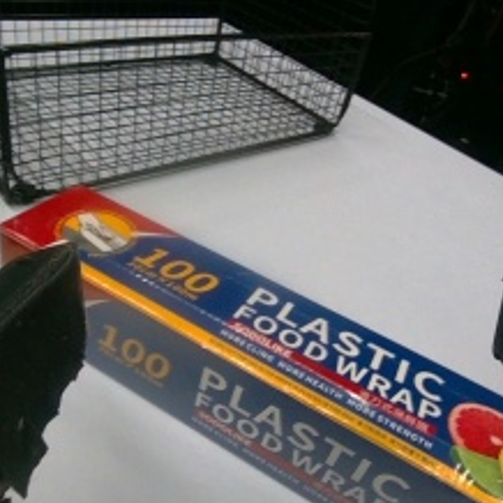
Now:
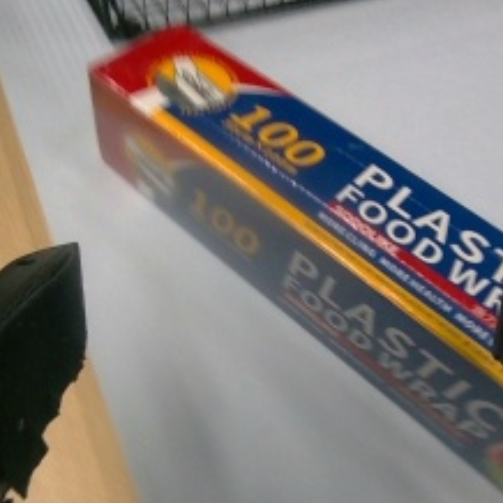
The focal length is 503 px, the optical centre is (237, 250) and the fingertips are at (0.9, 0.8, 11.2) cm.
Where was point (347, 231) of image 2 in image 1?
[247, 343]
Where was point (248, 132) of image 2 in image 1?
[151, 270]
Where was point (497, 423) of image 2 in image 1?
[399, 494]
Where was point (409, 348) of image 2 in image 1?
[315, 439]
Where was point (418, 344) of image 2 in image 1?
[322, 433]
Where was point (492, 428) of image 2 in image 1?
[396, 500]
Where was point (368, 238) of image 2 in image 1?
[265, 347]
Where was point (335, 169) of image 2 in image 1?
[229, 293]
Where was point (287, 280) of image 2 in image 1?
[198, 398]
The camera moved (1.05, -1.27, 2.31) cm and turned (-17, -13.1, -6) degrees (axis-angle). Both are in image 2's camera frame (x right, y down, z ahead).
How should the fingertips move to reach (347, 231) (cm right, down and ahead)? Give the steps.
In image 1: (247, 343)
Lens distortion: small
Corrected for the turn = (247, 343) rotated by (17, 13.1, 6) degrees = (362, 199)
Parallax in y = 199 - 231 = -32 px
Pixels from centre = 199 - 250 = -51 px
Depth = (focal length · move down - pixels from centre · move ahead) / parallax = (503 · (-1.27) - (-51) · 2.31) / (-32) = (-638.81 - (-117.81)) / (-32) = -521 / (-32) = 16.3 cm
Right of the camera = (x - centre x) · depth / focal length = (347 - 237) · 16.3 / 503 = 3.6 cm
Down from the camera = (y - centre y) · depth / focal length = (231 - 250) · 16.3 / 503 = -0.6 cm
From the fingertips = (right, down, depth) - fingertips = (3.6, -0.6, 16.3) - (0.9, 0.8, 11.2) = (2.7, -1.4, 5.1) cm
Between the fingers? no
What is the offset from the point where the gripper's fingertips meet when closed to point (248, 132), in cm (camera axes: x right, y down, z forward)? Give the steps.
In image 1: (151, 270)
Lens distortion: small
Corrected for the turn = (151, 270) rotated by (17, 13.1, 6) degrees = (273, 115)
Parallax in x = 273 - 248 = 25 px
Pixels from centre = 273 - 237 = 36 px
Depth = (focal length · move right - pixels from centre · move ahead) / parallax = (503 · 1.05 - 36 · 2.31) / 25 = (528.15 - 83.16) / 25 = 444.99 / 25 = 17.8 cm
Right of the camera = (x - centre x) · depth / focal length = (248 - 237) · 17.8 / 503 = 0.4 cm
Down from the camera = (y - centre y) · depth / focal length = (132 - 250) · 17.8 / 503 = -4.2 cm
From the fingertips = (right, down, depth) - fingertips = (0.4, -4.2, 17.8) - (0.9, 0.8, 11.2) = (-0.5, -5.0, 6.6) cm
Between the fingers? no
